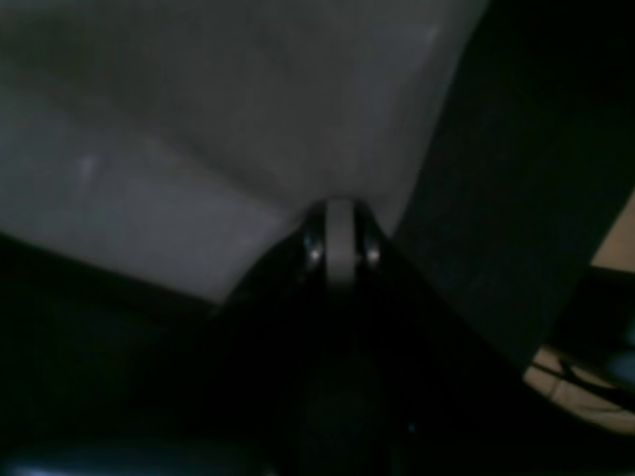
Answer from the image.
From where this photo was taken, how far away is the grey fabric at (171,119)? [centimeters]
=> Approximately 10.2 cm.
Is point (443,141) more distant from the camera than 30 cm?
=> No.
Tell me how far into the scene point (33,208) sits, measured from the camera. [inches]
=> Close to 3.9 in.
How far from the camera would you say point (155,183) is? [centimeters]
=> The depth is 10.3 cm.
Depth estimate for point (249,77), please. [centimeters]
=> 10.2 cm, roughly.
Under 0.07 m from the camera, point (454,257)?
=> No.
